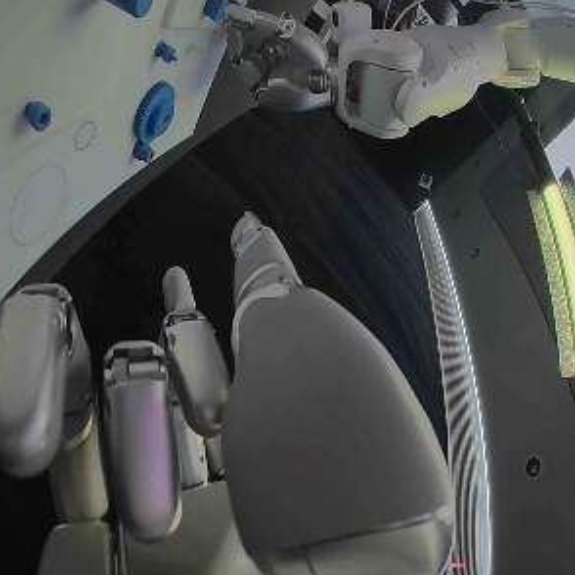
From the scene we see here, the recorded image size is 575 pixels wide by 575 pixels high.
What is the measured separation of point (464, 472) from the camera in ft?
3.373

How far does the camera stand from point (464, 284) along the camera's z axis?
175.3cm

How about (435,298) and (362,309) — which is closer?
(362,309)

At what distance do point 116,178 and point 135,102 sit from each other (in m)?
0.081

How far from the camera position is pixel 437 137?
2572 mm

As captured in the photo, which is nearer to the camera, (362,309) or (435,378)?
(362,309)

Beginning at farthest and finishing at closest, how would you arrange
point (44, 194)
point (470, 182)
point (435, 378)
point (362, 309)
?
point (470, 182) > point (435, 378) > point (362, 309) > point (44, 194)

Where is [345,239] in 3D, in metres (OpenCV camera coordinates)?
(0.304, -0.203, 1.377)

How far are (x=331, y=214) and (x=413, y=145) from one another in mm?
1974

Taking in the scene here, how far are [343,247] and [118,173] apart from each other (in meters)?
1.168

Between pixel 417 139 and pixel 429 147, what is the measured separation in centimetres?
15.2

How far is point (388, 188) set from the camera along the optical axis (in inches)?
106.36

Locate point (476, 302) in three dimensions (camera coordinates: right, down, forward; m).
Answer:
(1.305, 0.047, 1.583)

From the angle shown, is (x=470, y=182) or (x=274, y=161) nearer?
(x=274, y=161)

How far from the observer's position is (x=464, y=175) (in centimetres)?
247.5

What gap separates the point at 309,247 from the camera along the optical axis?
1108mm

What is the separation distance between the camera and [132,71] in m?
0.181

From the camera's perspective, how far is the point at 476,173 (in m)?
2.311

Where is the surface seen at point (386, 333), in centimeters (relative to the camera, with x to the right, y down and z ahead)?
(48.5, 17.1, 124.2)

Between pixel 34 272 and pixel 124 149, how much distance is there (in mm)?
143

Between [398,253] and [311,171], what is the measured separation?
2.736 feet

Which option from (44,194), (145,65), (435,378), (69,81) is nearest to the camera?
(69,81)

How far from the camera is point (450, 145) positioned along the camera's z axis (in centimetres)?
256.4
